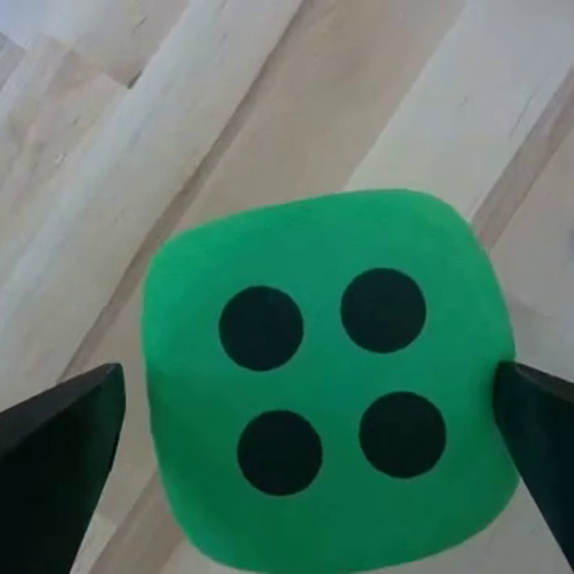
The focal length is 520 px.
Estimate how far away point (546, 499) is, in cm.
9.1
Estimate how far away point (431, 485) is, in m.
0.100
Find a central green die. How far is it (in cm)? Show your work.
Position in the image: (329, 343)
Edges: (150, 402), (495, 367)
Apparent span = √((495 − 150)² + (402 − 367)²) = 347 px
Real span ≈ 6.9 cm
Depth = focal length × real span ÷ apparent span = 520 × 6.9 ÷ 347 = 10.3 cm
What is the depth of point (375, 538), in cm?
10.0
